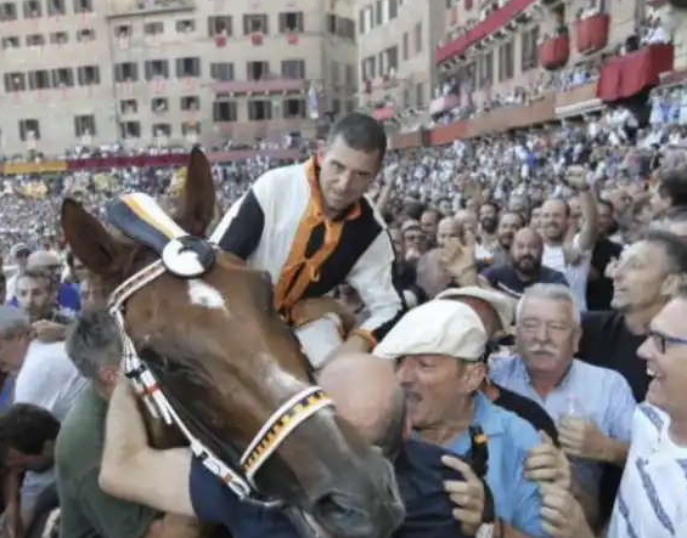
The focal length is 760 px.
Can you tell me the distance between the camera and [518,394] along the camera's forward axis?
3560 millimetres

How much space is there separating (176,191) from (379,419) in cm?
160

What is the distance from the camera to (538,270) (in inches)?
255

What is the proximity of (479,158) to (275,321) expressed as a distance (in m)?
27.1

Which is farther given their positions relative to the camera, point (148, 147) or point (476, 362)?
point (148, 147)

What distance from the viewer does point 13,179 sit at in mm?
61107

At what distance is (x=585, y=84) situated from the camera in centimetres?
2525

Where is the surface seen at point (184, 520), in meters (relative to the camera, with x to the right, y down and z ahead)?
(-0.56, 0.89, 2.65)

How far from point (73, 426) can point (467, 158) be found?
95.2 feet

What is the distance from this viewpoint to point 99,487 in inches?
106

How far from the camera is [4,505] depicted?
4196 millimetres

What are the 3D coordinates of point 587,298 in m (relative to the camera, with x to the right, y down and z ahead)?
(2.23, 0.27, 6.94)

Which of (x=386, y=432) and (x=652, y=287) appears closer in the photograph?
(x=386, y=432)

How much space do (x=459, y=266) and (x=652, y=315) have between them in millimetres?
1291

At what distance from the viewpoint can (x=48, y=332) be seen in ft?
16.7

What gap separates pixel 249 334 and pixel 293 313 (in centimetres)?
159

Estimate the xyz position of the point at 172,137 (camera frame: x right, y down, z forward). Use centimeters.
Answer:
(-1430, -1092, 6438)

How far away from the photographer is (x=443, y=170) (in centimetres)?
3074

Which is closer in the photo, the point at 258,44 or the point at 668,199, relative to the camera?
the point at 668,199

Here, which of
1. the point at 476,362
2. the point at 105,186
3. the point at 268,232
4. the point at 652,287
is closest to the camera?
the point at 476,362

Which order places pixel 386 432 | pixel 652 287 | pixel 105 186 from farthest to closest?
pixel 105 186
pixel 652 287
pixel 386 432

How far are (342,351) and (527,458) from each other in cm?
88

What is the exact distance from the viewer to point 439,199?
60.8 feet
